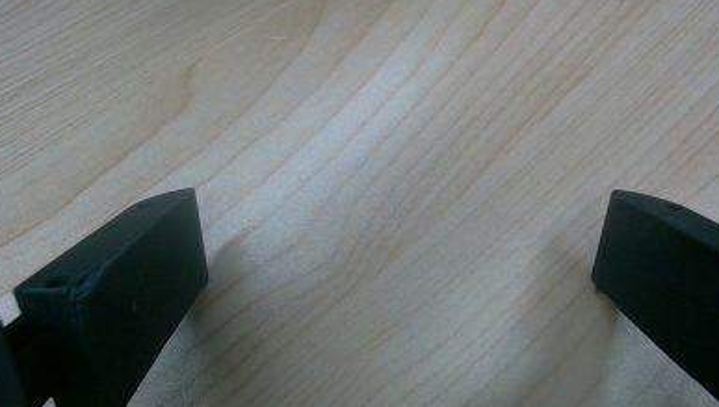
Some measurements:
How far off is the spot at pixel 212,264 from whoever took this picture?

Roughly 9.0 centimetres.

Is the spot at pixel 684,97 farther from the camera than the spot at pixel 712,294?

Yes.

What's nearer the camera in this picture, the spot at pixel 190,277 or the spot at pixel 701,138?

The spot at pixel 190,277.

Where along the depth axis is the spot at pixel 573,288, counting from the camera?

Roughly 8.6 centimetres.

Could you tell me how far apart the spot at pixel 684,97 and the spot at pixel 212,264 really are?

Roughly 12.9 centimetres.

